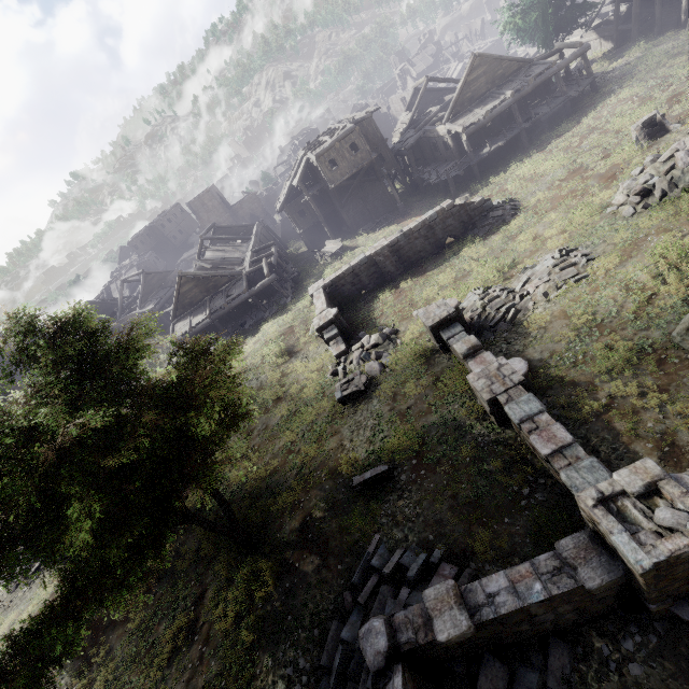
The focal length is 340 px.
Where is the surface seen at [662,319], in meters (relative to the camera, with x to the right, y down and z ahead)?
(9.33, -0.74, 10.10)

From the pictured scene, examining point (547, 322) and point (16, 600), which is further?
point (16, 600)

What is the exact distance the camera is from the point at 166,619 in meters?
11.7

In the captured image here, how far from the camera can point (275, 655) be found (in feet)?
29.1

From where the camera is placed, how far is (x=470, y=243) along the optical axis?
2125cm

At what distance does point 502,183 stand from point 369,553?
27772mm

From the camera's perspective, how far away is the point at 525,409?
363 inches

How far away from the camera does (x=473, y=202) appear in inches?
871

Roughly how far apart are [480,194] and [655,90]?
11.1 m

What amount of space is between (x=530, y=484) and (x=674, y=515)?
14.3 feet

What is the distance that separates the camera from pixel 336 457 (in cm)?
1328

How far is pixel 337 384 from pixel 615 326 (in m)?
10.7

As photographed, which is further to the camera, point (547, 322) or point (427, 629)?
point (547, 322)

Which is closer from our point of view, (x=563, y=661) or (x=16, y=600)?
(x=563, y=661)

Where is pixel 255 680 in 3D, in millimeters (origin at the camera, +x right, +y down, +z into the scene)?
(-2232, 8453, 8656)

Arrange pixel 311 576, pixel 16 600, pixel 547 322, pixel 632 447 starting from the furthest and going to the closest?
pixel 16 600 → pixel 547 322 → pixel 311 576 → pixel 632 447

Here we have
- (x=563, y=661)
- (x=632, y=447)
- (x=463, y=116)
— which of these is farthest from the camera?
(x=463, y=116)

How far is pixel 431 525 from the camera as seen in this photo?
9.62 meters

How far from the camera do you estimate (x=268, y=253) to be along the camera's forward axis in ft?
106

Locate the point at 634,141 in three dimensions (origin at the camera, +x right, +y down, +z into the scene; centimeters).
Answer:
(1498, -1047, 1778)

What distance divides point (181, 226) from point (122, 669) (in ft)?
241

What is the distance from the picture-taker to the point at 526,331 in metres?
13.5

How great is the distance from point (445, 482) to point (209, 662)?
8.43 meters
